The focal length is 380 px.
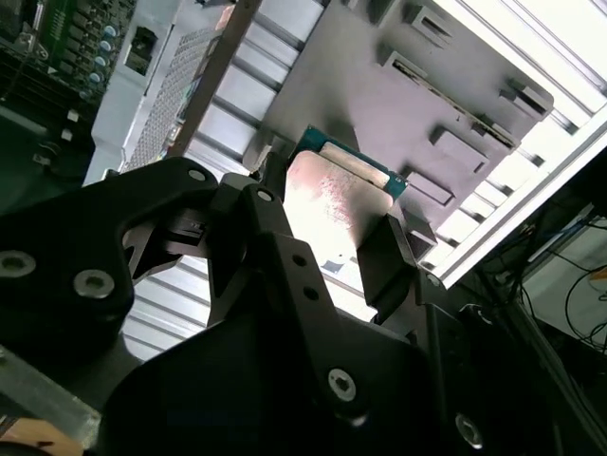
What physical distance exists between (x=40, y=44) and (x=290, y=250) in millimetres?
333

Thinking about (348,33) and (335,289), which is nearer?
(348,33)

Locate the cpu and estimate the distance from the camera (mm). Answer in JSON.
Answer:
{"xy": [340, 190], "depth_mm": 147}

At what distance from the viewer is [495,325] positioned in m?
0.111

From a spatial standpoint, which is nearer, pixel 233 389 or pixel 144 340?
pixel 233 389

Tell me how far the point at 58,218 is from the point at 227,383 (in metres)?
0.047

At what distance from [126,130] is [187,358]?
0.507 feet

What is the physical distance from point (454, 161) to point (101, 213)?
0.348 m

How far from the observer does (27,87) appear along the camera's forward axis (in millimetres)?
319

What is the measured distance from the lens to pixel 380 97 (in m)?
0.335

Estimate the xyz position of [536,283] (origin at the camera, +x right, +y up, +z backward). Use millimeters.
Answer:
(854, -213, -1359)

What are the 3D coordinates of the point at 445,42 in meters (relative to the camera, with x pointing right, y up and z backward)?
(0.112, 0.142, -0.291)

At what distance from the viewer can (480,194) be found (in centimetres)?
39.3

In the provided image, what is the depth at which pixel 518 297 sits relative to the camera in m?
1.151

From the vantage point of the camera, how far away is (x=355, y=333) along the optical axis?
86mm

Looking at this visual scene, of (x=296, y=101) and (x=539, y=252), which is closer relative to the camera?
(x=296, y=101)

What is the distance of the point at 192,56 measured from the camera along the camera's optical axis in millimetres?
238

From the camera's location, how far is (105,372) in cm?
6.3
